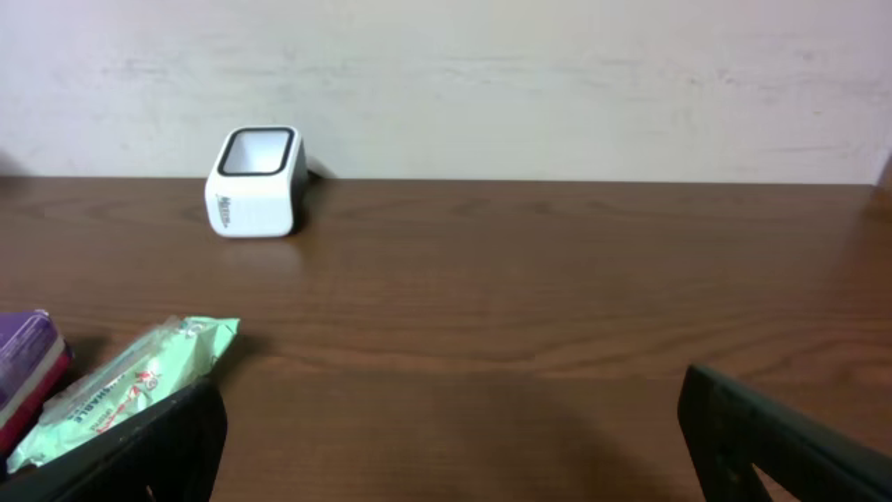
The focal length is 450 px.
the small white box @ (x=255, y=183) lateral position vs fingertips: left by 7.5 inches
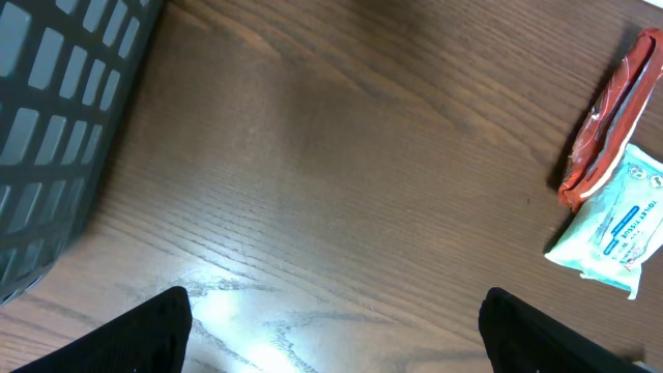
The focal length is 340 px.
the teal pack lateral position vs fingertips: right by 9.5 inches
